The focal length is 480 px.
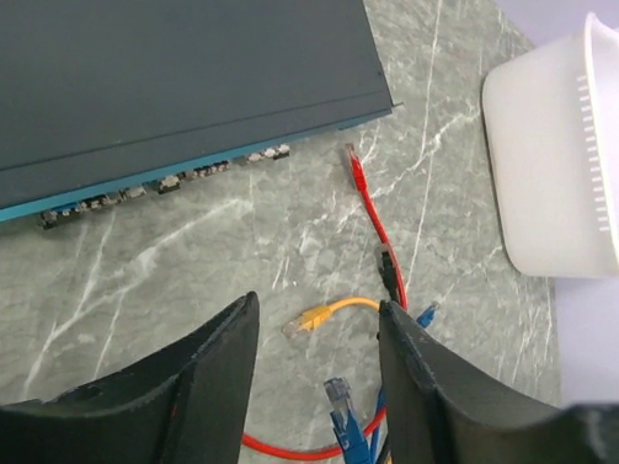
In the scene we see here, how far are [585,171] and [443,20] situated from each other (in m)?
0.256

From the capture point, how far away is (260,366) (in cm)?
34.4

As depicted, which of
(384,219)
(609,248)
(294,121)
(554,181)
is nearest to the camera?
(294,121)

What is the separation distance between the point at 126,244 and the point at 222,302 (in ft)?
0.246

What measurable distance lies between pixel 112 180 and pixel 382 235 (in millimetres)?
270

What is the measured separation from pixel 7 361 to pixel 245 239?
161 mm

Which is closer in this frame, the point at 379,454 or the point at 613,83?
the point at 379,454

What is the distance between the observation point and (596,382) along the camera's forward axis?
75.0cm

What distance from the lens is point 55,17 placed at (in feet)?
0.775

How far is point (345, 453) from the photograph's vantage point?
16.5cm

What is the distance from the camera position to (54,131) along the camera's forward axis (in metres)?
0.229

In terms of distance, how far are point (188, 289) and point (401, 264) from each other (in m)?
0.239

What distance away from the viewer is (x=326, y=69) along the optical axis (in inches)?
14.48

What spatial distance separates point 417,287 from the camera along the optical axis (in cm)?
49.5

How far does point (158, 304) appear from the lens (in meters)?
0.298

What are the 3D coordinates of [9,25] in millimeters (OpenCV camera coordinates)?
(-132, -91, 222)

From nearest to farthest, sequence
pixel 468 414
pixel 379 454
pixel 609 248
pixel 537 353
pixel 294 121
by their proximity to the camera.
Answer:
pixel 468 414 → pixel 294 121 → pixel 379 454 → pixel 609 248 → pixel 537 353

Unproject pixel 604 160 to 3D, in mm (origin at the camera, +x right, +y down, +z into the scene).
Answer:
(332, -81, 524)

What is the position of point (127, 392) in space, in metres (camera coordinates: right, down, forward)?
(-0.029, 0.026, 0.077)

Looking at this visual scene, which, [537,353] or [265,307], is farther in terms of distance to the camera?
[537,353]

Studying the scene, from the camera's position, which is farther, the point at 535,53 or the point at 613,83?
the point at 613,83

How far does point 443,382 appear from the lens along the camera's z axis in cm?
8.2

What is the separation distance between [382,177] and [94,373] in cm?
31.0
